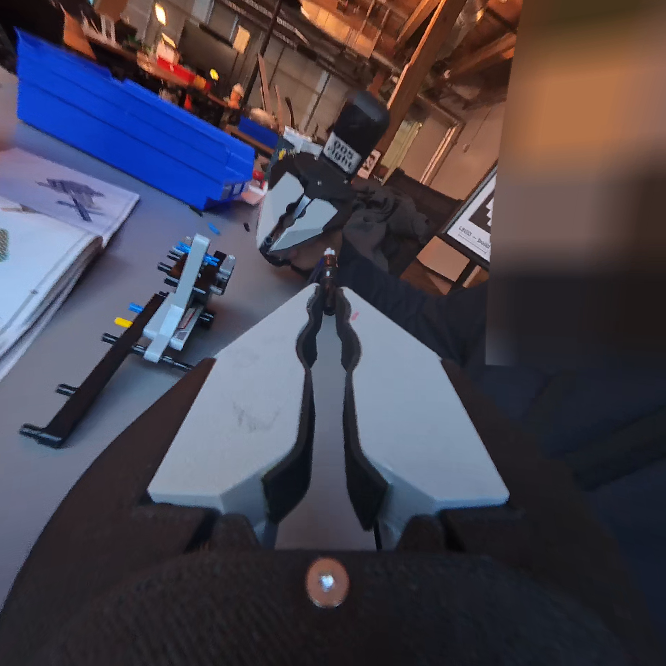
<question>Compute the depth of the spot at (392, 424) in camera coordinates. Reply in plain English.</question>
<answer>It's roughly 7.8 cm from the lens.</answer>
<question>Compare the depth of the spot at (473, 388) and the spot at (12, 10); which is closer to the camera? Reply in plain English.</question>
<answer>The spot at (473, 388) sits closer.</answer>
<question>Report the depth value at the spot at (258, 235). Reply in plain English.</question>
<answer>Around 30.7 cm.</answer>
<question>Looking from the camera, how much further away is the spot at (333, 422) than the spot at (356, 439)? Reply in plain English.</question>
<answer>19.8 cm, approximately.</answer>
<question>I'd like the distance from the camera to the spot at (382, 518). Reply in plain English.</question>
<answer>Looks like 7.5 cm.</answer>
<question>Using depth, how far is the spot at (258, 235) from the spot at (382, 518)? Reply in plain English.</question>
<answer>Around 27.0 cm, point to point.</answer>
